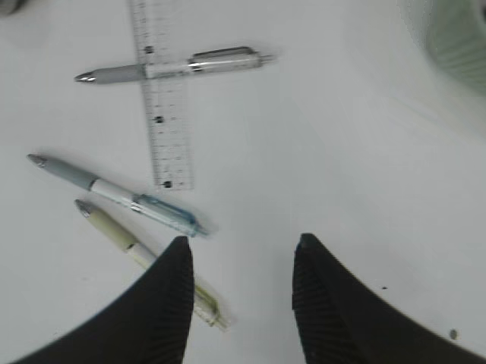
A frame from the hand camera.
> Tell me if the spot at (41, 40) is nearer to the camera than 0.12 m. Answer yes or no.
No.
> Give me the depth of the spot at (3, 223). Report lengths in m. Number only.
0.298
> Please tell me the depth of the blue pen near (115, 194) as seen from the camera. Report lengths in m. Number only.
0.281
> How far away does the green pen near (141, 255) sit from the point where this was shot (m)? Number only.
0.281
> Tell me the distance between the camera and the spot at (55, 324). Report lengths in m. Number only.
0.300
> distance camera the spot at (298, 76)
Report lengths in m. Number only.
0.271
